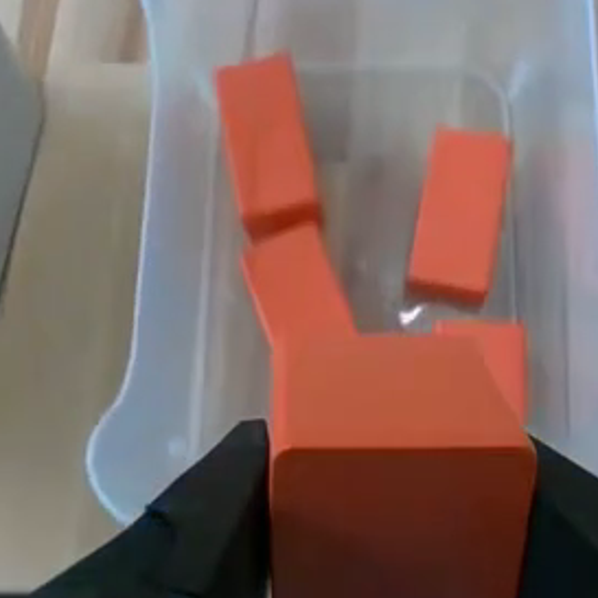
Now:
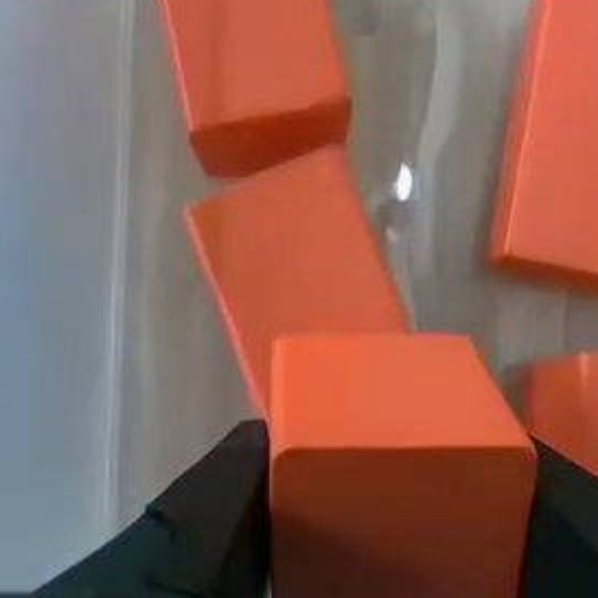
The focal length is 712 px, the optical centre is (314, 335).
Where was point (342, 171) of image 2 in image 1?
[318, 237]
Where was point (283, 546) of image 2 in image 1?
on the gripper
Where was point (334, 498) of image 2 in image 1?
moved
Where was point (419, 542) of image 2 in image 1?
moved
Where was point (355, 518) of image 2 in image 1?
moved
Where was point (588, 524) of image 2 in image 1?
on the gripper
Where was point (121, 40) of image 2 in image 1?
[209, 173]
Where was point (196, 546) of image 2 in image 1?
on the gripper
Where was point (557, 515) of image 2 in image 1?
on the gripper
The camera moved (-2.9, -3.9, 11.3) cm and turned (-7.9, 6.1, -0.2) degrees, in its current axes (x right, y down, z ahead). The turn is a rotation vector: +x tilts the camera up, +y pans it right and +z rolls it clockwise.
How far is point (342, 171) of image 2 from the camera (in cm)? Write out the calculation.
Same point in image 1: (318, 237)
Lens distortion: small
Without the rotation = (318, 237) rotated by (7.9, -6.1, 0.2) degrees = (241, 133)
Disparity in x = 241 − 342 = -101 px
Pixels from centre = 241 − 314 = -73 px
Depth = (focal length × move right − pixels from centre × move ahead) ÷ disparity = (712 × (-2.9) − (-73) × 11.3) ÷ (-101) = (-2064.8 − (-824.9)) ÷ (-101) = -1239.9 ÷ (-101) = 12.3 cm
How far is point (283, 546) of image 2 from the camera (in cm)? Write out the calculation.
Same point in image 1: it moves with the camera, so can't triangulate
Estimated depth ≈ 8.3 cm
